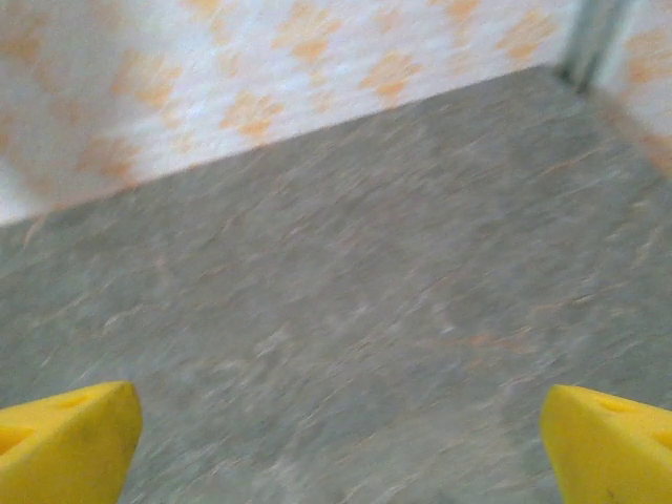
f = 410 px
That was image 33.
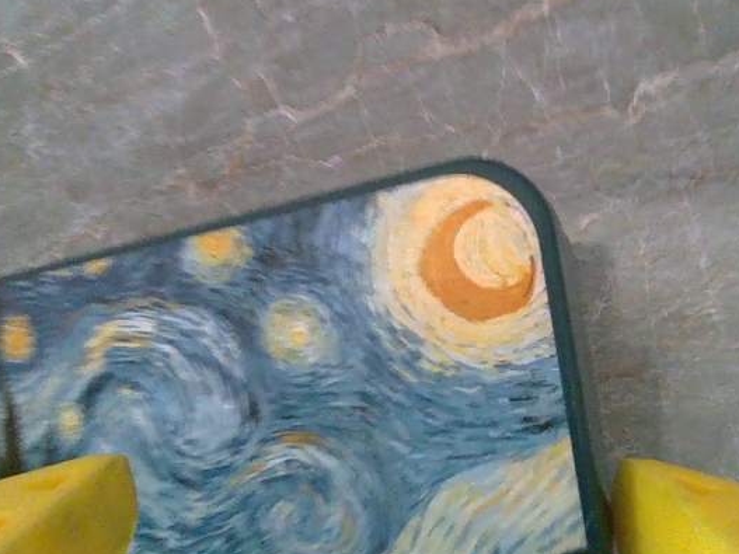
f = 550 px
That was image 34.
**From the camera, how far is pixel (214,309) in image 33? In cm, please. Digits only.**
32.4

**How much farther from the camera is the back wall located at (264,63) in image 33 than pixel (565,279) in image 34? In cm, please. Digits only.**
26.3

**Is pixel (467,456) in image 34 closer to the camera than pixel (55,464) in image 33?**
No

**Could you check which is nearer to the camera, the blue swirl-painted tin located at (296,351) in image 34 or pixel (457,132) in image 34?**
blue swirl-painted tin located at (296,351) in image 34

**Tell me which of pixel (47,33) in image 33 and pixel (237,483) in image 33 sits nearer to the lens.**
pixel (237,483) in image 33

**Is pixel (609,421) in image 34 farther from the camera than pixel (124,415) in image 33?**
Yes

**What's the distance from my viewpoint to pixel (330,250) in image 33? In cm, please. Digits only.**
34.1

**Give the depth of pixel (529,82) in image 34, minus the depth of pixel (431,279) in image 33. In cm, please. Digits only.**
-13.7

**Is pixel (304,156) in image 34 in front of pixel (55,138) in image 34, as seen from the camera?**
Yes

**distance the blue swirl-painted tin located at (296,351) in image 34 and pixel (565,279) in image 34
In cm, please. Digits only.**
5.6

